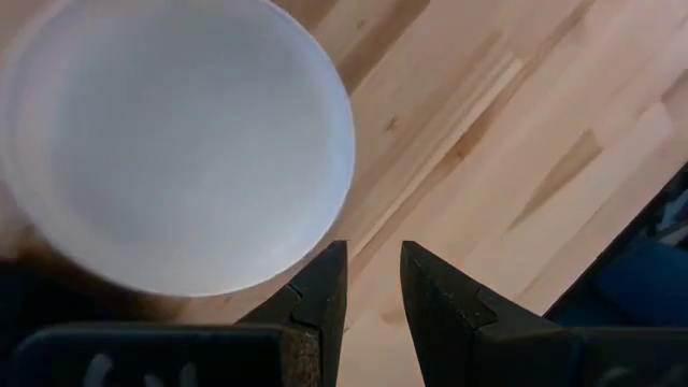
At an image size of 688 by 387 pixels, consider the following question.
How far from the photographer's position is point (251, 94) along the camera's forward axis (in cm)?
21.4

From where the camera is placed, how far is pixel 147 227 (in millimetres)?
222

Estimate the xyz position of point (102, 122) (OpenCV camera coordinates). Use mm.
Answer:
(-141, -43, 199)

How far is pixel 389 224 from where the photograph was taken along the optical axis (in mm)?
279

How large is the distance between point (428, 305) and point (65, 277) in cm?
24.3

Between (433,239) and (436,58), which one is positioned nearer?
(436,58)

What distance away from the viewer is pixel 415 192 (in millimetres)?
277

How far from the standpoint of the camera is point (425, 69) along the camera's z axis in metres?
0.246

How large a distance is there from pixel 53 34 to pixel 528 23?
303mm

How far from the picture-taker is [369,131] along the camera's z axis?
0.250m

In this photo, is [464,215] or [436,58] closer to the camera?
[436,58]

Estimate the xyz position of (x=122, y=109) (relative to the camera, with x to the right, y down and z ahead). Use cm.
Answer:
(-13.0, -5.1, 19.9)

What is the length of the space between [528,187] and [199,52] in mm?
280

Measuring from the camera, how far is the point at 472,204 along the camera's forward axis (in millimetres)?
297

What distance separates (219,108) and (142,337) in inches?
7.84

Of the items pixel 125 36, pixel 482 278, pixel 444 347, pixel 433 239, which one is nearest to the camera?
pixel 444 347

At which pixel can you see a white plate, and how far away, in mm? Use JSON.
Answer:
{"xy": [171, 140], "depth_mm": 211}

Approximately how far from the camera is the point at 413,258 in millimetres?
91
